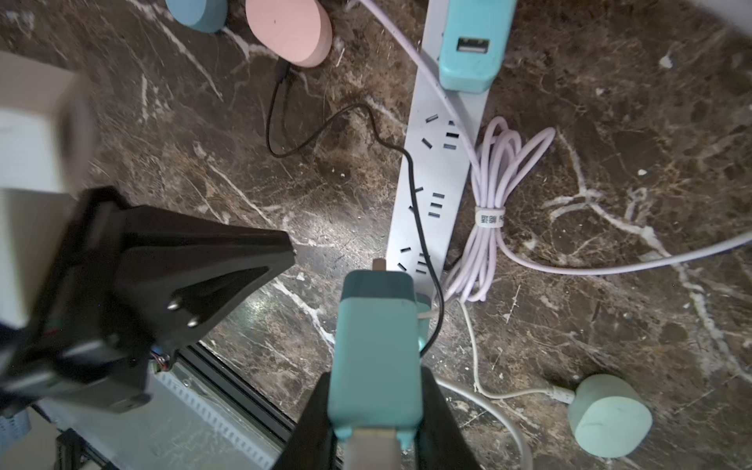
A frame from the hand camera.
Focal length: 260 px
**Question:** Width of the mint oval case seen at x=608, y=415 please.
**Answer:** 2.3 inches

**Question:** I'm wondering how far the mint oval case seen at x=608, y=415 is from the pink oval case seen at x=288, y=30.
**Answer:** 13.6 inches

